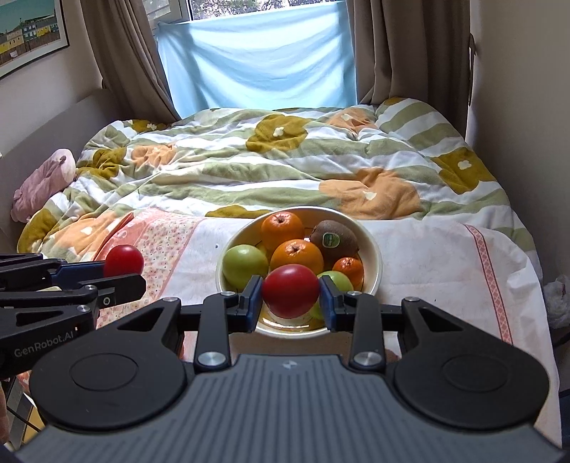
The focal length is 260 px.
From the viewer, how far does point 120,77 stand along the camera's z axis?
4.012 feet

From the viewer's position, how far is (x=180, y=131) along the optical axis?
1.26 meters

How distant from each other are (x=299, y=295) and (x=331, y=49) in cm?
147.1

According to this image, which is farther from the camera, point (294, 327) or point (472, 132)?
point (472, 132)

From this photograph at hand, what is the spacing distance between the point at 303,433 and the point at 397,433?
0.02m

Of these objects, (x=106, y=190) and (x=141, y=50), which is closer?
(x=106, y=190)

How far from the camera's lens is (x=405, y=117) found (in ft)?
3.15

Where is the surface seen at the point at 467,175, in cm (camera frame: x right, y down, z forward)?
(55.8, -13.5, 68.0)

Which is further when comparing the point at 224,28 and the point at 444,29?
the point at 224,28

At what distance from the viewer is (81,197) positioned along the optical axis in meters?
0.83

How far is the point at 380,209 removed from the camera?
2.147ft

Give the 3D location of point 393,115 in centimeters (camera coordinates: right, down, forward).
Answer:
(44.8, -44.2, 100.9)

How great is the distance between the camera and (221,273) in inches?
12.26

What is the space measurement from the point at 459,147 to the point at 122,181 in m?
1.34

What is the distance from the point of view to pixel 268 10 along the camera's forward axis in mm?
1107

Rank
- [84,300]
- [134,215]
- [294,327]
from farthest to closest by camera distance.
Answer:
[134,215] > [294,327] > [84,300]

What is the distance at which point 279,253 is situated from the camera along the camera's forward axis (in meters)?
0.30

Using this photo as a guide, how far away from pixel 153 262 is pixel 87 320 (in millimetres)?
323

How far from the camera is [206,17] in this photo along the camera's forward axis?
3.851 feet

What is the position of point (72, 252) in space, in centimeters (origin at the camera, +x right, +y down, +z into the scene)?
(-71.1, 11.2, 65.6)

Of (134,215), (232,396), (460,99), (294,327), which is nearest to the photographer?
(232,396)

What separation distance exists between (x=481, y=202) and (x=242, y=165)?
756 mm

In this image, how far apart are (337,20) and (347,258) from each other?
1365mm
